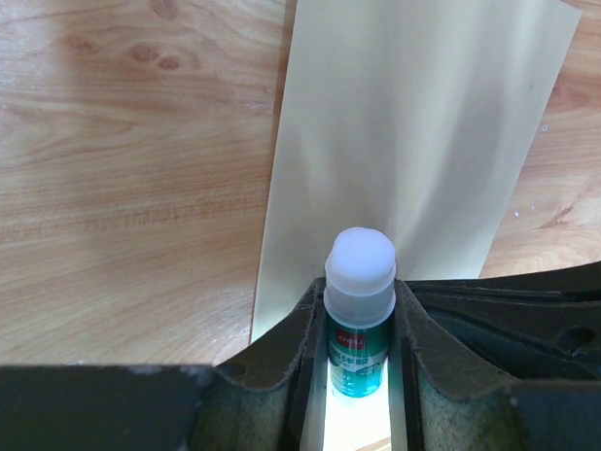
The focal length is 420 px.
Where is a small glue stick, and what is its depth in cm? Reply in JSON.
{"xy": [360, 266], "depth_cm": 9.9}
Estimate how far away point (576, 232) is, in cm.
23.3
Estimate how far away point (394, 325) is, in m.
0.118
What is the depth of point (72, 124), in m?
0.091
